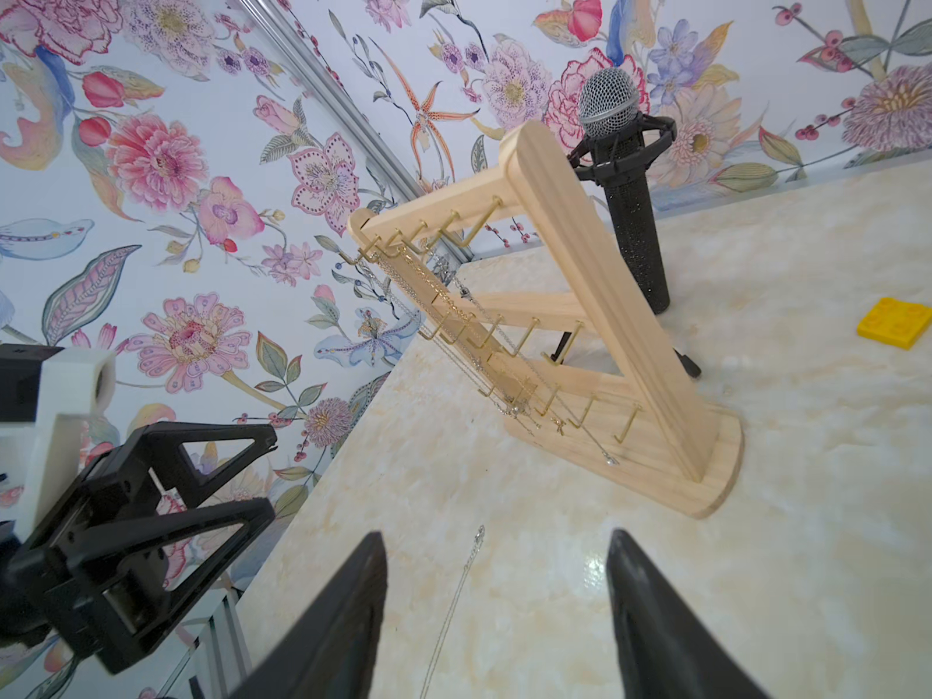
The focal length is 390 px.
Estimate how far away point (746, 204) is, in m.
0.462
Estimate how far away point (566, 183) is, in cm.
17.8
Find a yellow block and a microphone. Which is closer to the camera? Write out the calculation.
Yellow block: at (899, 321), depth ≈ 28.4 cm
Microphone: at (615, 127), depth ≈ 32.8 cm
Compare the depths: 28.4 < 32.8
Closer: yellow block
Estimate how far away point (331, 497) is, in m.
0.638
